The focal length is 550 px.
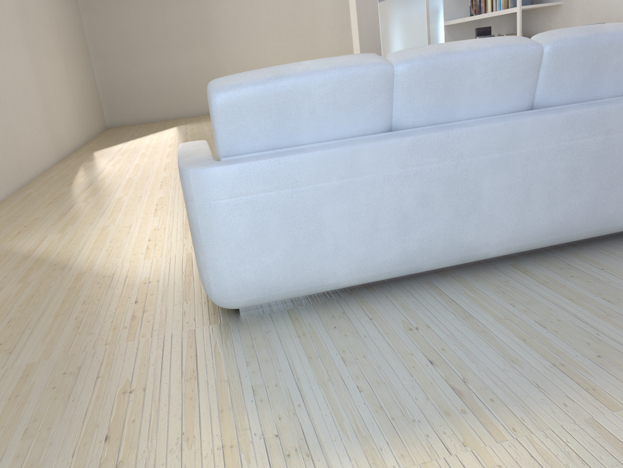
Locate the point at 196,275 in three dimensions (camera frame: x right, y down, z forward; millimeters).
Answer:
(-520, 188, 2459)

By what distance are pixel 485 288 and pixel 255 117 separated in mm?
1020

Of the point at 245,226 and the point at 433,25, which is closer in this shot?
the point at 245,226

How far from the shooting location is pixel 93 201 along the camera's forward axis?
4309mm

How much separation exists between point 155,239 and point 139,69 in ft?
30.1

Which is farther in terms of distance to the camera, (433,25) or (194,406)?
(433,25)

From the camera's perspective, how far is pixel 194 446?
1.33m

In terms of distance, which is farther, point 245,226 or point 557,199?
point 557,199

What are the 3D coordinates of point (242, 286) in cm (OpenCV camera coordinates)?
(-24, 18, 189)

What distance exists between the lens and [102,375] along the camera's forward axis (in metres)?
1.72

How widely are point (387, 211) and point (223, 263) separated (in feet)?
1.97

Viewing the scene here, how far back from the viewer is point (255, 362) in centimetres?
168

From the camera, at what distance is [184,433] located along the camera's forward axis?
1.39 meters

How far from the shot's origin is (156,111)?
37.7ft

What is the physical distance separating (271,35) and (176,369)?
10.9 m

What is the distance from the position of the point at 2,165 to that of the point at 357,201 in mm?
4336

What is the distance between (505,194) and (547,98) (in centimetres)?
42

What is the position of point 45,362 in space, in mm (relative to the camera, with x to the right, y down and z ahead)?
(-895, 433, 1841)

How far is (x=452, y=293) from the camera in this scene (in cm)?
198

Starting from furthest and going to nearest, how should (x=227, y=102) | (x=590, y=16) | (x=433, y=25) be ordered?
(x=433, y=25) → (x=590, y=16) → (x=227, y=102)

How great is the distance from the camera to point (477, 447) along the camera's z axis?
3.98ft

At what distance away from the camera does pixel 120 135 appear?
954 cm

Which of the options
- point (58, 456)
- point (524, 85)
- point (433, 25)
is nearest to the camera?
point (58, 456)
